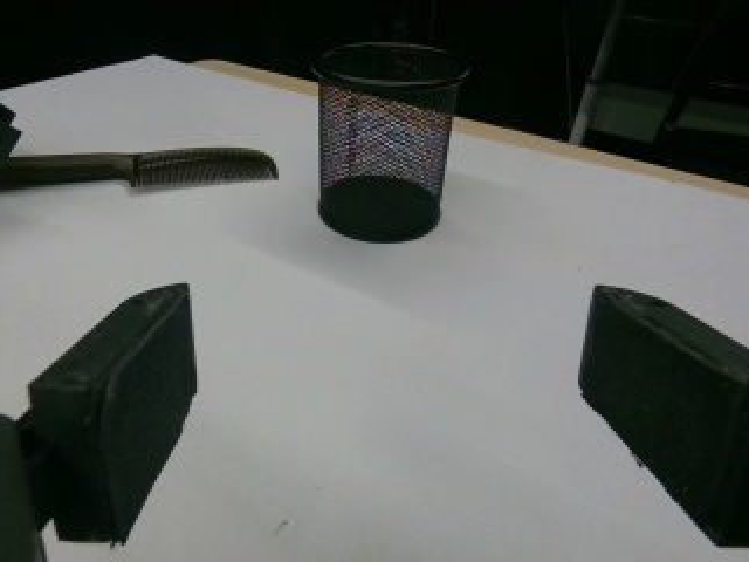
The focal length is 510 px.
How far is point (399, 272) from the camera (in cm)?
29.4
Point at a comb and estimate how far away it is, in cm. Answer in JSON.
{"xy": [190, 167], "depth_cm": 37.3}
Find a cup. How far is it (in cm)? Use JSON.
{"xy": [389, 83], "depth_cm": 25.7}
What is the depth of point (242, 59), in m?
1.551
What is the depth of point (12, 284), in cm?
27.5
